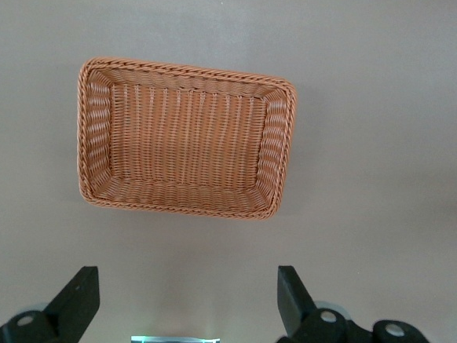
Taken left-right from the claw, the brown basket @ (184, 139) is located 34 millimeters left.
Along the gripper's pointing direction, the brown basket lies ahead of the fingertips by 390 millimeters.
In the gripper frame, the vertical correction needed to align with the brown basket is 62 millimeters up.
